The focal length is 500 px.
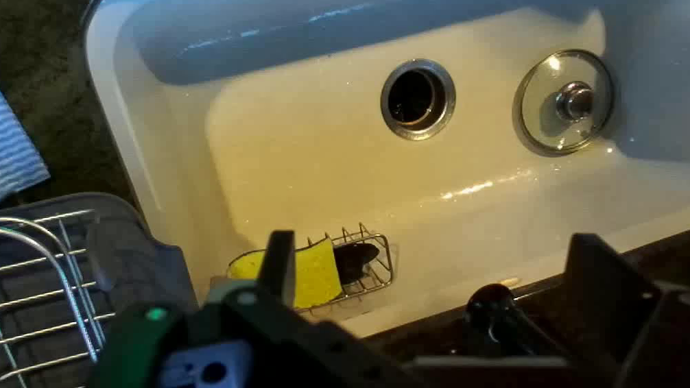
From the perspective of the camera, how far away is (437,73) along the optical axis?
2.419 feet

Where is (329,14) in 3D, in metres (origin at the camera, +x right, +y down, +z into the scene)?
(-0.020, -0.233, 0.653)

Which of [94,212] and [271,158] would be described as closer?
[94,212]

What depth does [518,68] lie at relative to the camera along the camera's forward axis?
2.513 ft

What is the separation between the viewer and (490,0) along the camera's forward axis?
712 millimetres

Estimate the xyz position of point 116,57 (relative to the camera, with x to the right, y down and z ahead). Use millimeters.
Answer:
(-206, -123, 451)

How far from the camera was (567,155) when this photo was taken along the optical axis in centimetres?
82.3

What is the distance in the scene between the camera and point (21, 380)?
448mm

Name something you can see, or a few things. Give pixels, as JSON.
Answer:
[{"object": "glass lid", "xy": [568, 103]}]

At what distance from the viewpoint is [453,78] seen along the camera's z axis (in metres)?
0.745

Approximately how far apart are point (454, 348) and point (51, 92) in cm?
50.1

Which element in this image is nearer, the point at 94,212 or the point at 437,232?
the point at 94,212

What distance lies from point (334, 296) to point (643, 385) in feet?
1.799

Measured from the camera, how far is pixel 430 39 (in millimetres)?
717

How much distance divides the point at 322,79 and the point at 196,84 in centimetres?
16.6

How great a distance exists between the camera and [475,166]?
31.19 inches

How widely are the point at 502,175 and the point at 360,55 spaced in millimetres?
303
